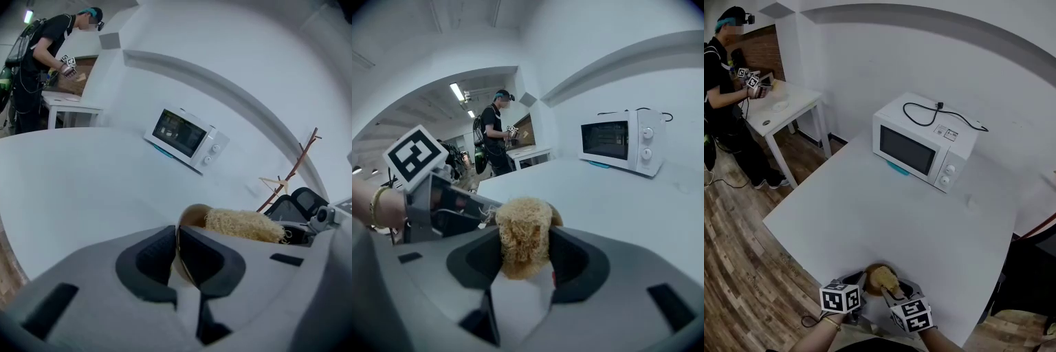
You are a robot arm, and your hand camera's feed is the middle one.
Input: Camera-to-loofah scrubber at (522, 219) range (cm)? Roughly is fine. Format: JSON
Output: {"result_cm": 9}
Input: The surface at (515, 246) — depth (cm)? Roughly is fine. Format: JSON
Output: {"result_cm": 8}
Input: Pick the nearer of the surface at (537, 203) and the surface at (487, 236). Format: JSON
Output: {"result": "surface at (487, 236)"}
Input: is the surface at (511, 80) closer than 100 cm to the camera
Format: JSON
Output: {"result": false}
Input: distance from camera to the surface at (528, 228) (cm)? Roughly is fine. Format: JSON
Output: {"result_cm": 9}
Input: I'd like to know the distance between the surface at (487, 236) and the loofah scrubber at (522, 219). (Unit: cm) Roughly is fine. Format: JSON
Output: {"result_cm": 3}
